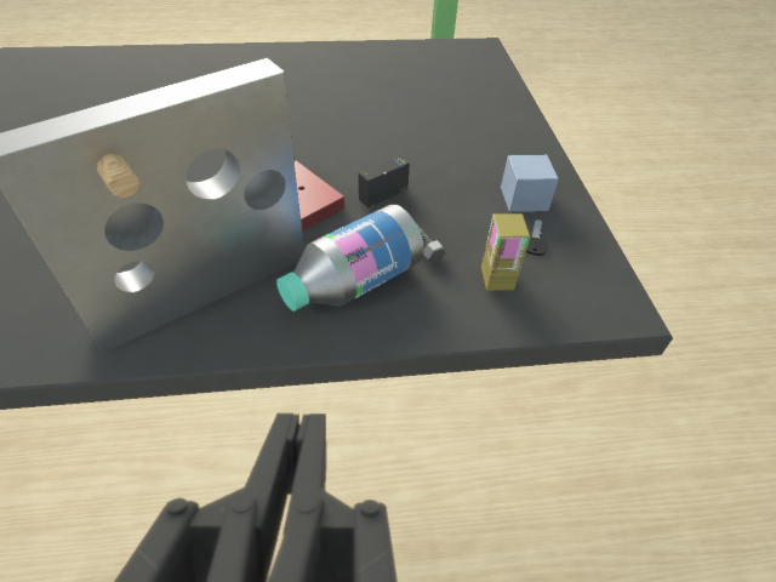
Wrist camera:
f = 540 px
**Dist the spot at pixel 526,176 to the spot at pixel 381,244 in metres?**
0.191 m.

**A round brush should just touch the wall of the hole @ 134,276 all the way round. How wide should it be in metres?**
0.029 m.

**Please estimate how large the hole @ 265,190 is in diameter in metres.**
0.038 m.

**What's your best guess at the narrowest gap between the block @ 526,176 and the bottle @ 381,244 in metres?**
0.138 m.

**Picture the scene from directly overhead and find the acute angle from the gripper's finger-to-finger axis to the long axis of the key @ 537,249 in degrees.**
74 deg.

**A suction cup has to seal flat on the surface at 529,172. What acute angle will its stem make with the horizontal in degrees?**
89 deg.

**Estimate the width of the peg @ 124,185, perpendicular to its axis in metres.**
0.018 m.

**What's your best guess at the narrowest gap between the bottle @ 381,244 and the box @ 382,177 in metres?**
0.053 m.

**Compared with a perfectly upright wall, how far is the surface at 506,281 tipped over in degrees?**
0 deg.

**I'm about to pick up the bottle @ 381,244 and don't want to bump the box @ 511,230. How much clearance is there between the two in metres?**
0.059 m.

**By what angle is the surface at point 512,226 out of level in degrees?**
0 deg.

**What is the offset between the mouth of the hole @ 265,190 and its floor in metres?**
0.017 m.

